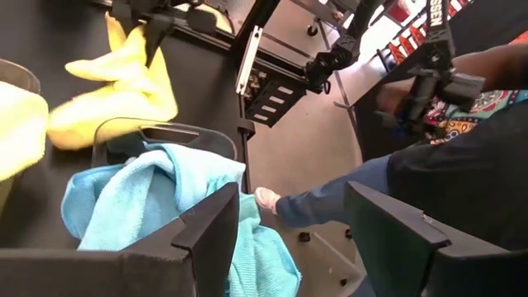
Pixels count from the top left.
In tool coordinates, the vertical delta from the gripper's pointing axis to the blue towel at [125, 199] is six centimetres down.
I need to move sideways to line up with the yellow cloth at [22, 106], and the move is twenty-three centimetres left.
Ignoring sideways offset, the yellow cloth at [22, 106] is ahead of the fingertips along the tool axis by fifteen centimetres.
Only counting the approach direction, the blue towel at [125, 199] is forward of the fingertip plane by eleven centimetres.
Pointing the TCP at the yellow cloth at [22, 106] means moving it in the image up.
